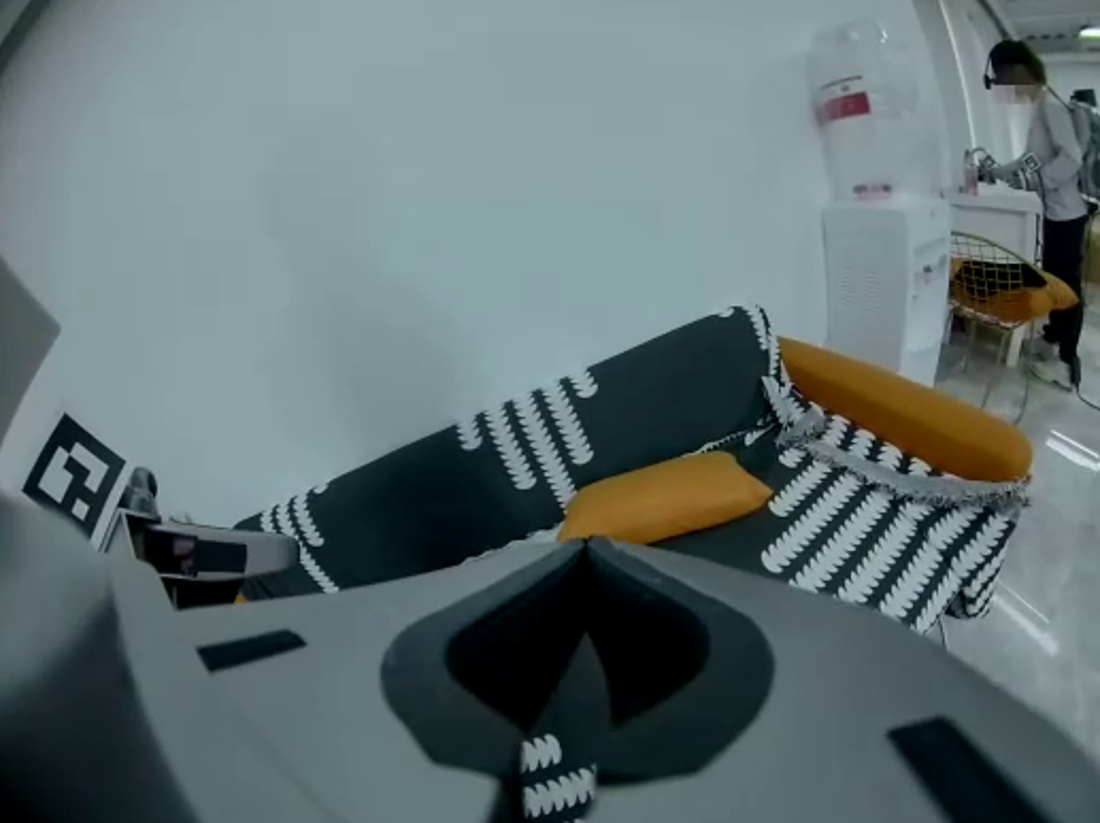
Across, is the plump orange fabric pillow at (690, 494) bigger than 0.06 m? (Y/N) Y
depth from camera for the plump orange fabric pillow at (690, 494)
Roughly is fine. 50 cm
